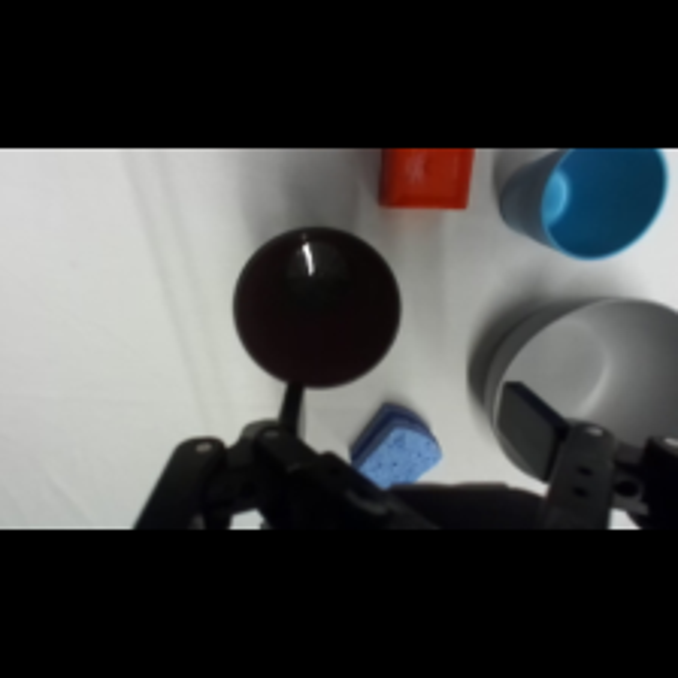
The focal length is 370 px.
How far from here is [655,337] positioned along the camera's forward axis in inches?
12.24

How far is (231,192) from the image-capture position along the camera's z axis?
0.300 m

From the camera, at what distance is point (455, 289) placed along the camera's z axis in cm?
33.3

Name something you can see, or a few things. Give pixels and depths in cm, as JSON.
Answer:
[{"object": "bowl", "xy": [597, 364], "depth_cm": 35.5}]

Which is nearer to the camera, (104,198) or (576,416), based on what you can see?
(104,198)

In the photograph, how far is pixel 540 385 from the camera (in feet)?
1.185

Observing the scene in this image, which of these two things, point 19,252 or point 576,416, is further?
point 576,416

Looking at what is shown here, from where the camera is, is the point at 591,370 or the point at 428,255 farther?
the point at 591,370

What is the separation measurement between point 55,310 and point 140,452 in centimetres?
16.1

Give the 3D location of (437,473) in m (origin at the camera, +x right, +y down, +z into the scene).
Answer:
(0.106, 0.143, 0.400)

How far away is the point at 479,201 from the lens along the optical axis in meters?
0.308

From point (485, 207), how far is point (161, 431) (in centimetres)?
37.3

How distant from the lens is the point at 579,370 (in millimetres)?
357

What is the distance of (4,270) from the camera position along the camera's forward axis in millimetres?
317

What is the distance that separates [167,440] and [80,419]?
0.087 meters

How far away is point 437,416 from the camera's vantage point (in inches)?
14.83

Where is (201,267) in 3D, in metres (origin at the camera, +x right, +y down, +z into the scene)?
(-0.122, -0.067, 0.320)

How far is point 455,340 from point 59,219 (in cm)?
36.1
